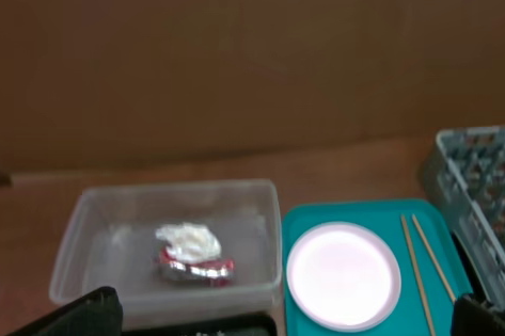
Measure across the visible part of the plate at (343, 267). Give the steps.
Real size ~ 18.3 cm
Edge pixels: (343, 223), (343, 331)
Size in pixels = 331 - 223 = 108 px
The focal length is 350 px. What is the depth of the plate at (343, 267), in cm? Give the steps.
Distance from the camera = focal length * real size / size in pixels = 350 * 18.3 / 108 = 59.3 cm
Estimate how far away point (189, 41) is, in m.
0.541
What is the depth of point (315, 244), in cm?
61.1
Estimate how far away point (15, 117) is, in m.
0.599
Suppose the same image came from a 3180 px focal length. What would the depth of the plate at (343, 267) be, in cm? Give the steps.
Distance from the camera = focal length * real size / size in pixels = 3180 * 18.3 / 108 = 538.8 cm
